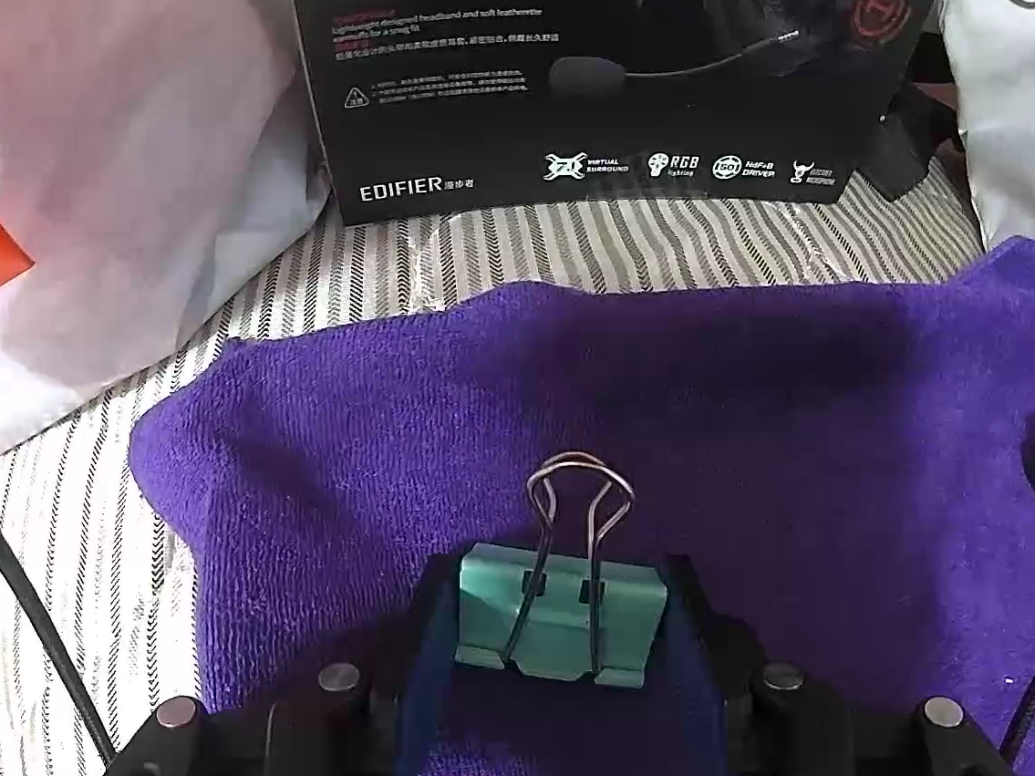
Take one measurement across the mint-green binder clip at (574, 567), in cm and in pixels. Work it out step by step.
Physical size ≈ 3.9 cm
Opposite edges: (469, 552), (659, 579)
Apparent size = √((659 - 469)² + (579 - 552)²) = 192 px
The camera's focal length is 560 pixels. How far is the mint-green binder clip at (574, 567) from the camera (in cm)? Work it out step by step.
Distance = focal length · physical size / apparent size = 560 · 3.9 / 192 = 11.4 cm
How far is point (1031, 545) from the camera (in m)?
0.137
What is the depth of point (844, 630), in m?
0.124
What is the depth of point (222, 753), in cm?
6.1
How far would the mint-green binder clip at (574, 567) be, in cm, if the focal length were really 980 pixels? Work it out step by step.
Distance = focal length · physical size / apparent size = 980 · 3.9 / 192 = 19.9 cm
